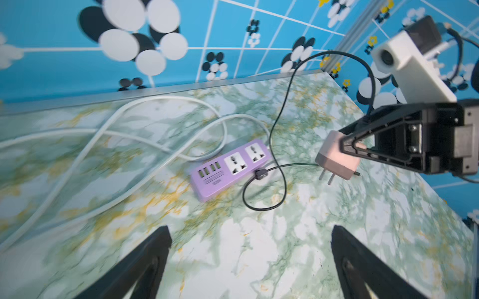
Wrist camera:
how far ahead along the gripper direction is the charger
Measure in centimeters.
10.8
I'm aiming for the strip: left or right from here?
left
find the forward offset of the strip from the fingertips along the tool axis
Measure in centimeters.
19.2
Is the gripper to the left of the charger in the image?
yes
